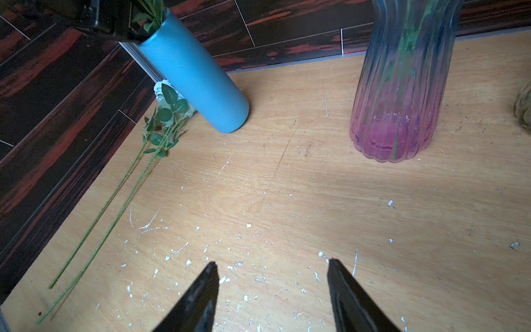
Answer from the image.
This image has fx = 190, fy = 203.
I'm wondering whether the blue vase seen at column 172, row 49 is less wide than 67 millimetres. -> no
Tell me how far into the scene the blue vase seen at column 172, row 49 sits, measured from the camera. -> Roughly 28.9 centimetres from the viewpoint.
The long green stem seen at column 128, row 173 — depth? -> Somewhere near 49.5 centimetres.
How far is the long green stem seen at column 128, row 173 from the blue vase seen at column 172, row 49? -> Roughly 36.0 centimetres.
